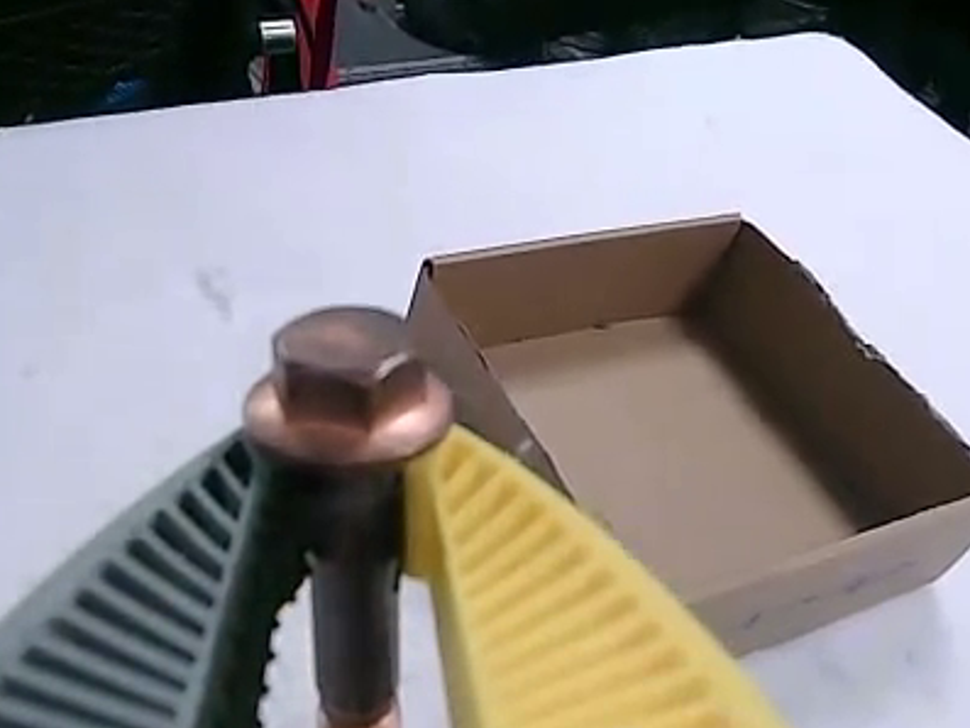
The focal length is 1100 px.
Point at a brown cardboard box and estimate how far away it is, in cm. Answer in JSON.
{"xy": [670, 370], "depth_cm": 45.3}
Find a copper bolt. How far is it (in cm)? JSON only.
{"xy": [350, 406], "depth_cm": 11.5}
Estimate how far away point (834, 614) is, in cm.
35.7
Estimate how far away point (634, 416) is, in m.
0.43
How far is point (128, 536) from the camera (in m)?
0.10
